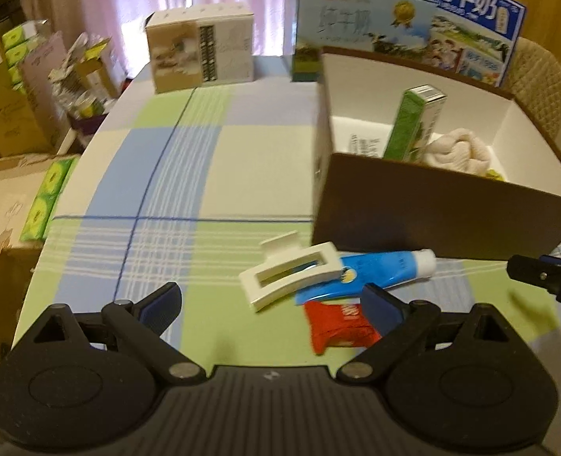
Operator: Which is at less depth: point (137,272) or the checked tablecloth at (208,168)? Answer in a sentence.
Robot: Point (137,272) is closer.
Operator: Which is at less depth: point (114,253) or the plaid tablecloth at (185,184)? Answer in a sentence.
Robot: Point (114,253) is closer.
Operator: Which is at less depth: point (255,313) or point (310,73)? Answer in a sentence.
Robot: Point (255,313) is closer.
Operator: Which is at less depth: point (83,126) or point (109,130)? Answer in a sentence.
Robot: Point (109,130) is closer.
Operator: how far apart the plaid tablecloth at (185,184) and the checked tablecloth at (208,168)
Answer in a sentence.
Robot: I'd say 3.6 cm.
